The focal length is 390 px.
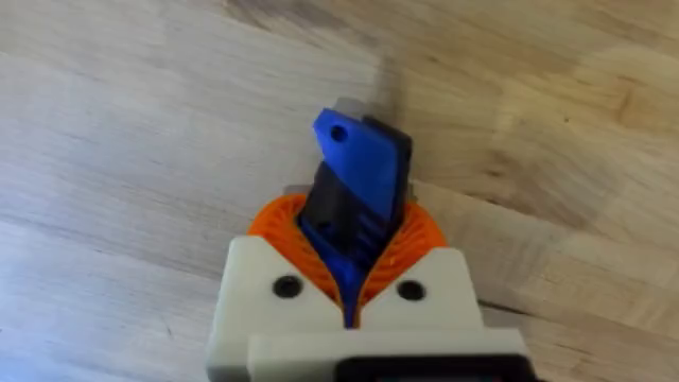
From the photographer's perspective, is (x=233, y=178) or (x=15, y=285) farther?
(x=15, y=285)

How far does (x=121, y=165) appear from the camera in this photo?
0.20 metres

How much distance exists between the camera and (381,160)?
18.1 cm

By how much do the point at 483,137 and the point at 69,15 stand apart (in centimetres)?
20.0

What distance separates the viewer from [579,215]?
206 millimetres

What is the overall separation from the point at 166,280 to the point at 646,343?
28.9 cm

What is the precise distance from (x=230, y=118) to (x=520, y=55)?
0.457 ft

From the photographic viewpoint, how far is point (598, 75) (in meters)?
0.18

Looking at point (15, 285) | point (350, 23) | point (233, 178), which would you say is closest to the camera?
point (350, 23)

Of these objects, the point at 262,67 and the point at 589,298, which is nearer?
the point at 262,67

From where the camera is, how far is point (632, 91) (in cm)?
18.4

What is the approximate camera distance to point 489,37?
17.6cm

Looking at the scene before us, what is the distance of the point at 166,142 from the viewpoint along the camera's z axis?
7.62 inches

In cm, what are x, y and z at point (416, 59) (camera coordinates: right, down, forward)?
(3.3, -5.8, 17.9)

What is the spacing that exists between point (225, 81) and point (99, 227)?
109 millimetres

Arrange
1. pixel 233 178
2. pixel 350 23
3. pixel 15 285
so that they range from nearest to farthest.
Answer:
pixel 350 23 < pixel 233 178 < pixel 15 285

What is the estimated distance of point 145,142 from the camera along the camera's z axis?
0.635 feet

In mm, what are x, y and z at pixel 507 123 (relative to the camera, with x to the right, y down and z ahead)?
(80, -30, 189)

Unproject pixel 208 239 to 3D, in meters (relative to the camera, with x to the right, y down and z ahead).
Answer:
(-0.074, 0.030, 0.212)

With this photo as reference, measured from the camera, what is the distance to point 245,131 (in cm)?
19.1

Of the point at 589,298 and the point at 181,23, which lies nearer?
the point at 181,23

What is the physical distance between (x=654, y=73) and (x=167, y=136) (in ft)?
0.77

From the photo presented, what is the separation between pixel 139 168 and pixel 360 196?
11.4cm
